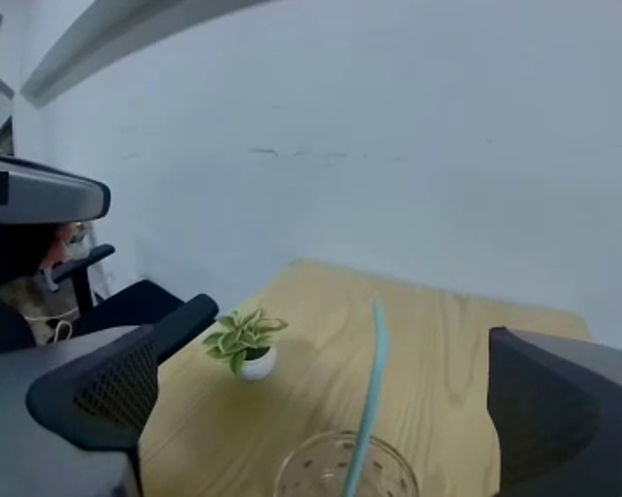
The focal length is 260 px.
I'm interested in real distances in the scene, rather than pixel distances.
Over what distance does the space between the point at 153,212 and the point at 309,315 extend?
0.73m

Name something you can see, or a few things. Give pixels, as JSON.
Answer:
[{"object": "straw", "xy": [370, 396]}]

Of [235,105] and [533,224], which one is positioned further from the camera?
[235,105]

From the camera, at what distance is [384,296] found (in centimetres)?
48.7

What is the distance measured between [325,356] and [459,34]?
54.8 cm

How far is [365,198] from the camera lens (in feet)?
1.64

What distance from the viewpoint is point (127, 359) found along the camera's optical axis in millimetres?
93

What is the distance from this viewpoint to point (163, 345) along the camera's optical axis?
1.638ft

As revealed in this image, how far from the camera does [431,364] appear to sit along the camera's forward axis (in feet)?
1.13

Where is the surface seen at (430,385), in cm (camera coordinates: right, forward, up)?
(14.9, 31.4, -18.2)

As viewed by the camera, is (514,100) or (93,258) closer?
(514,100)

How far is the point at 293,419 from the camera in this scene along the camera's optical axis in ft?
0.93

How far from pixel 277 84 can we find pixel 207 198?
1.208 feet

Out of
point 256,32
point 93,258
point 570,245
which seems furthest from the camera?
point 93,258

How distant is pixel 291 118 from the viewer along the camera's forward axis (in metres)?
0.50

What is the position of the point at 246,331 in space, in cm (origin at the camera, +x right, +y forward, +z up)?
(-7.4, 30.3, -9.7)

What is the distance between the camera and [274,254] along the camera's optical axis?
663 millimetres

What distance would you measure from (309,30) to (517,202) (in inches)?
20.04
